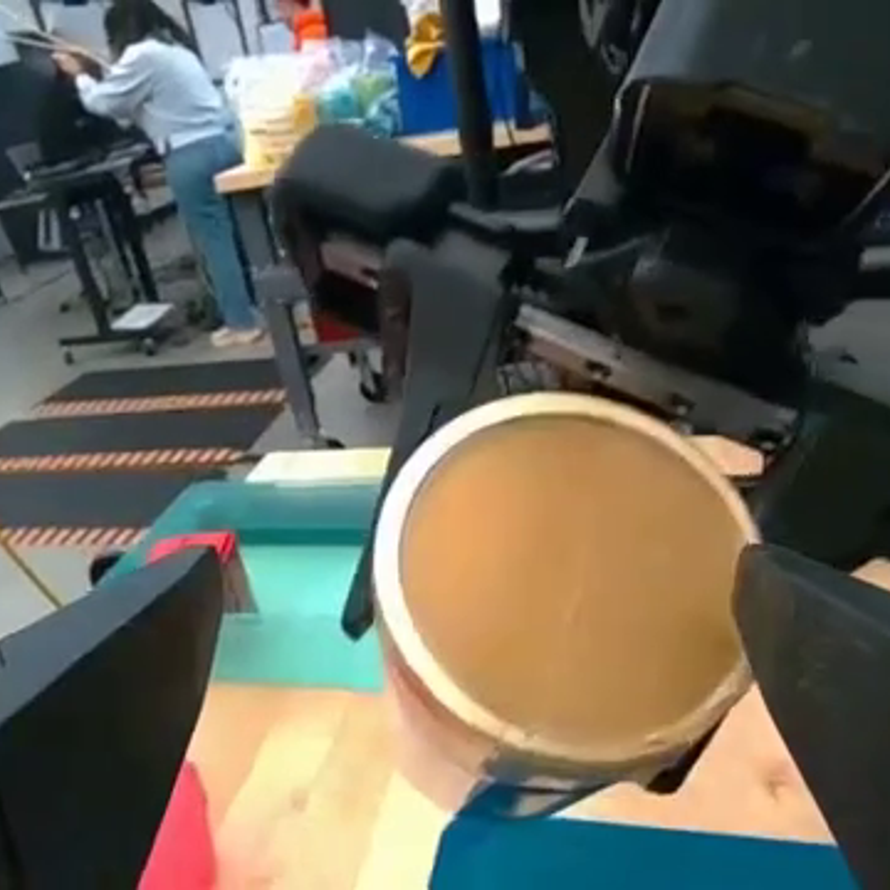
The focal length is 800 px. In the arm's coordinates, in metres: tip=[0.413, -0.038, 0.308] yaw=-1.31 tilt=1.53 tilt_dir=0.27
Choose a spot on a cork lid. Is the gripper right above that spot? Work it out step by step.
Cork lid: pixel (567, 530)
Where the gripper would land: (489, 691)
Gap right in the picture ≈ 0.016 m
Gap up in the picture ≈ 0.022 m
Picture right, in the arm's axes = (cos(yaw), sin(yaw)) = (cos(-1.31), sin(-1.31)) = (0.258, -0.966)
Picture up, in the arm's axes = (-sin(yaw), cos(yaw)) = (0.966, 0.258)
Move = gap right × picture right + gap up × picture up = 0.016 × (0.258, -0.966) + 0.022 × (0.966, 0.258) = (0.025, -0.010) m
Target = tip + move = (0.413, -0.038) + (0.025, -0.010) = (0.438, -0.048) m
Length of the move = √(0.025² + (-0.010)²) = 0.027 m
Lined up (within 0.02 m)? 0.027 ≥ 0.02, so no
